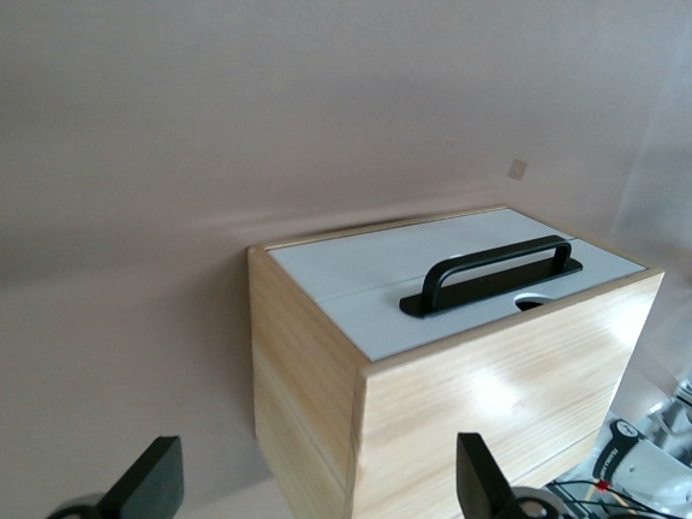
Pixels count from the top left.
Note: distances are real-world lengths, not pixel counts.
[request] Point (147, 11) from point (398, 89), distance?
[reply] 8.8 in.
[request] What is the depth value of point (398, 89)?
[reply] 17.4 in.
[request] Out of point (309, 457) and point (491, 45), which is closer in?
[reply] Point (309, 457).
